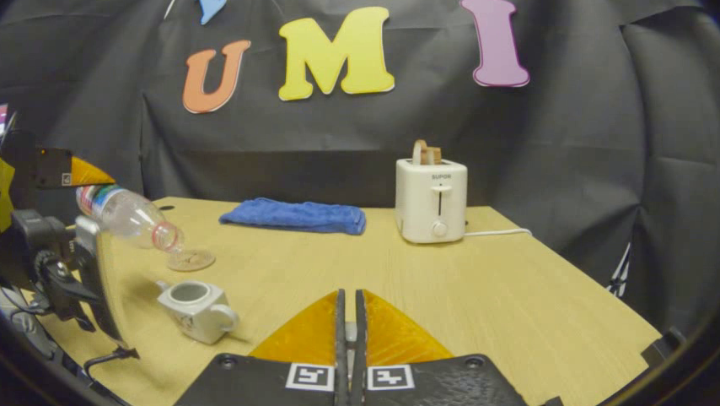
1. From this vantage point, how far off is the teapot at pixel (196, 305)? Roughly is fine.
20cm.
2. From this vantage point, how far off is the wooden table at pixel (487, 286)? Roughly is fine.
34cm.
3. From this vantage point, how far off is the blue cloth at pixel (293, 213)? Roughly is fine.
66cm.
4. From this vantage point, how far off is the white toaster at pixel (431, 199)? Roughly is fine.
48cm.
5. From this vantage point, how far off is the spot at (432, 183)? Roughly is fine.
47cm.
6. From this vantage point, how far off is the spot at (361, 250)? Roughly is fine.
50cm.
